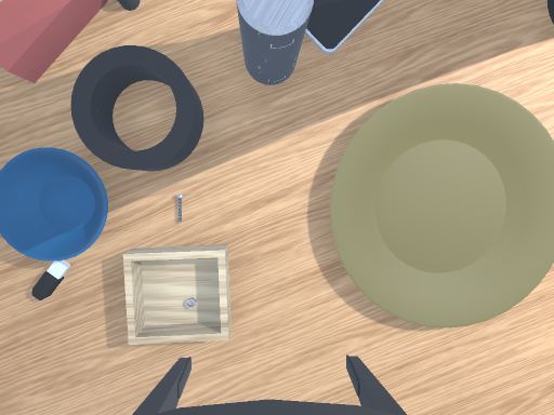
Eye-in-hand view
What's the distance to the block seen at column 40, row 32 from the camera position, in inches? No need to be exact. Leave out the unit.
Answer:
13
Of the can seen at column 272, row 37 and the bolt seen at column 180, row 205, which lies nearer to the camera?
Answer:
can
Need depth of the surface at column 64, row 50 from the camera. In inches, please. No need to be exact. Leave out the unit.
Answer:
14
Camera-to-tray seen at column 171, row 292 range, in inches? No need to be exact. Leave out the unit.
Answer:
15
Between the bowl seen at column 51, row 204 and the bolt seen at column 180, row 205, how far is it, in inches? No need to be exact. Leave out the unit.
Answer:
5
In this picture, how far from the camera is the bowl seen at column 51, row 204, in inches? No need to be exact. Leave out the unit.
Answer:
14
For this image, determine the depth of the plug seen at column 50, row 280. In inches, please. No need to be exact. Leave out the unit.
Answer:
14
